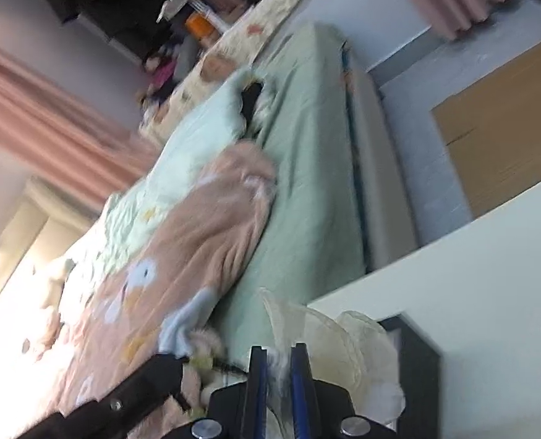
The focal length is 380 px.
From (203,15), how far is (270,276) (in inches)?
64.15

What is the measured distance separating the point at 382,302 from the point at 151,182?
89.6 centimetres

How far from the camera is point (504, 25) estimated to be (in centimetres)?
117.5

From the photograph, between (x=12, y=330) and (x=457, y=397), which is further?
(x=12, y=330)

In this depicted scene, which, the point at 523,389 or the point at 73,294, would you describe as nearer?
the point at 523,389

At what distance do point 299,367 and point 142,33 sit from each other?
237.0cm

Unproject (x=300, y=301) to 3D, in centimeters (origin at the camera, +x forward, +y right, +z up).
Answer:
(40.4, 3.2, -8.8)

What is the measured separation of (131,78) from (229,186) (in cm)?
216.3

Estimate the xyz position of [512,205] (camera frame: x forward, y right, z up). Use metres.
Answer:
(0.251, 0.186, 0.015)

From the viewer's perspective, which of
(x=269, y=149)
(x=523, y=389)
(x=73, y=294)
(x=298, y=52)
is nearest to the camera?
(x=523, y=389)

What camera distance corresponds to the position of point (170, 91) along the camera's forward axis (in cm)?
222.0

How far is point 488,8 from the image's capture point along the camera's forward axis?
1.213m

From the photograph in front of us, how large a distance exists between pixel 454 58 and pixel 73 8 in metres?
1.968

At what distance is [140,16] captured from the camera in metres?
1.962

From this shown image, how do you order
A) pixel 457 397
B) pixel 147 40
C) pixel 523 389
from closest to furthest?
pixel 523 389, pixel 457 397, pixel 147 40

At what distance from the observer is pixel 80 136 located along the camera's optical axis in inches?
75.44

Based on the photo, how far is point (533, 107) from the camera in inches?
33.40

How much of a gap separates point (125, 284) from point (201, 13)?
60.04 inches

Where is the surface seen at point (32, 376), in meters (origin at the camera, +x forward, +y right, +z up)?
(1.331, -1.058, -0.667)

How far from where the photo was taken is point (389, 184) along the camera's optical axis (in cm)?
83.9

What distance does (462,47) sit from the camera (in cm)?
132.4

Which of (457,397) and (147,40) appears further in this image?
(147,40)

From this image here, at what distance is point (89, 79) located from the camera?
6.809 ft
